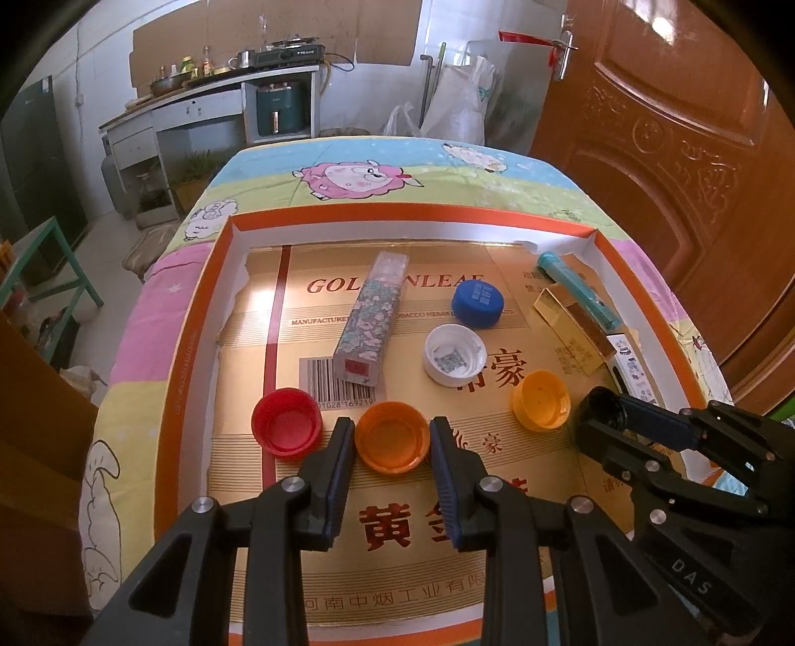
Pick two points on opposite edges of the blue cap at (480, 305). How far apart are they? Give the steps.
Real size ≈ 2.9 cm
Edges: (453, 295), (501, 314)
Apparent size = sqrt((501 - 453)^2 + (314 - 295)^2) = 52 px
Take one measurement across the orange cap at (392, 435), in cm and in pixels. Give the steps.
Real size ≈ 3.0 cm
Edges: (392, 401), (392, 474)
Apparent size = 474 - 401 = 73 px
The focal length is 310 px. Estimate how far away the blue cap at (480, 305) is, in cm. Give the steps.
Distance = focal length * real size / apparent size = 310 * 2.9 / 52 = 17.3 cm
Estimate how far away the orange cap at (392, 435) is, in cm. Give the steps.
Distance = focal length * real size / apparent size = 310 * 3.0 / 73 = 12.7 cm
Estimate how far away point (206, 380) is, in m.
0.131
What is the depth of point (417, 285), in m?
0.187
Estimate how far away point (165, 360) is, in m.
0.138
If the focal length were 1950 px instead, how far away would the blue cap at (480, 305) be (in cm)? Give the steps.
Distance = focal length * real size / apparent size = 1950 * 2.9 / 52 = 108.8 cm
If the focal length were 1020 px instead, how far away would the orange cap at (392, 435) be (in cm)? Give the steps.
Distance = focal length * real size / apparent size = 1020 * 3.0 / 73 = 41.9 cm
